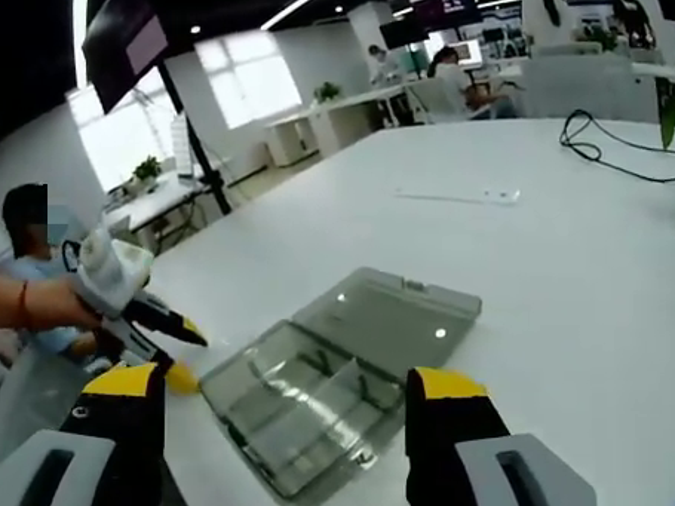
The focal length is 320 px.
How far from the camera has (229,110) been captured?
4.617 meters

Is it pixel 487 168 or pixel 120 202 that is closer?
pixel 487 168

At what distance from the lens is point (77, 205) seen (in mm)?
3411

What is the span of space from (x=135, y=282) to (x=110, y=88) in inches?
41.26

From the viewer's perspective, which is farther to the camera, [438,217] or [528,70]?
[528,70]

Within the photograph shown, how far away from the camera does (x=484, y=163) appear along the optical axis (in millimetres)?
634

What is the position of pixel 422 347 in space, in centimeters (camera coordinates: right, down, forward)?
(7.7, 8.4, 26.4)

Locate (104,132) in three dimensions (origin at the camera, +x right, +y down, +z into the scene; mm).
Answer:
(-3417, -1780, 3473)

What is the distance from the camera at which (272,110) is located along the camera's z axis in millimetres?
5071

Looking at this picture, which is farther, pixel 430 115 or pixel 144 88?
pixel 144 88

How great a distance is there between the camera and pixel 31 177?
2.872 metres

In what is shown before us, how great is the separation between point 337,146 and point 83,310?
3922 mm

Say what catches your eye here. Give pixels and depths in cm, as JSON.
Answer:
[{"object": "box", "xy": [309, 391], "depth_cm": 28.5}]

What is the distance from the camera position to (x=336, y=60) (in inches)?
221.85

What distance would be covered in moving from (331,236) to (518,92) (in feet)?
7.485

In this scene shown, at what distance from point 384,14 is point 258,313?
6160 millimetres

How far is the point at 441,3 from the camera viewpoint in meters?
1.940

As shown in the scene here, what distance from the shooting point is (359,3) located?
4.536 m
